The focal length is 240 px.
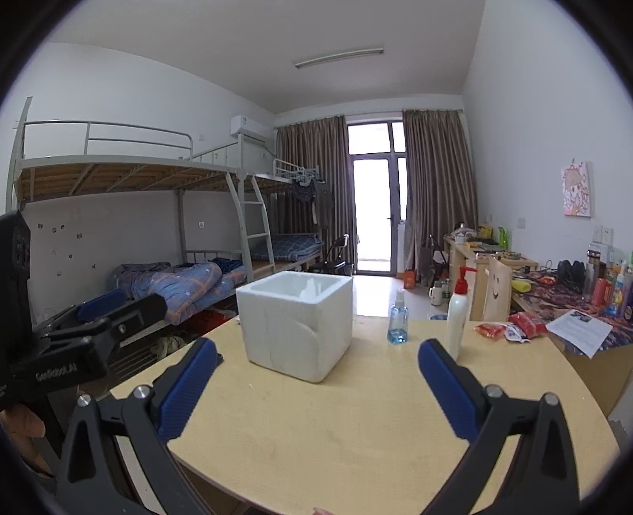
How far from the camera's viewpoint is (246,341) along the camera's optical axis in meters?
0.461

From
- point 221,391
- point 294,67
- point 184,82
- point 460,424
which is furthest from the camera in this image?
point 294,67

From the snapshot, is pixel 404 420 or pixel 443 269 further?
pixel 443 269

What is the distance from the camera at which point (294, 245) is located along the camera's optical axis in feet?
11.643

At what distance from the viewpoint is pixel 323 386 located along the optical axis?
0.396 meters

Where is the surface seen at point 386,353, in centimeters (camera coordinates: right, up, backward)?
(15.0, -18.0, -48.6)

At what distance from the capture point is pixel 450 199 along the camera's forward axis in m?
3.109

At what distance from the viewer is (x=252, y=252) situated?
3.423 meters

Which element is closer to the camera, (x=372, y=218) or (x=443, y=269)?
(x=443, y=269)

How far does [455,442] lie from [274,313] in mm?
356

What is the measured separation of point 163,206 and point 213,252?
81.0 centimetres

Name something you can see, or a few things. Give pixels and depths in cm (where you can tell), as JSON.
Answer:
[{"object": "light wooden table", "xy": [356, 436], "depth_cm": 27.8}, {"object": "paper sheet", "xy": [580, 331]}, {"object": "white foam box", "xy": [298, 322], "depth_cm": 38.8}, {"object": "white pump bottle", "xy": [457, 317], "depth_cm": 39.4}, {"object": "blue spray bottle", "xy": [398, 323], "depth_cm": 51.9}]

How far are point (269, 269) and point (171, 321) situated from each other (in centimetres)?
121.8

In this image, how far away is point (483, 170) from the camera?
2.424 m

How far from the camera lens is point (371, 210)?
3810 mm

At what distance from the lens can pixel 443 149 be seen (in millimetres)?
2974

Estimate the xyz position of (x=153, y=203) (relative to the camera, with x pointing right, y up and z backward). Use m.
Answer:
(-1.734, 0.704, -2.080)

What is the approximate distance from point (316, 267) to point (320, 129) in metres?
2.390
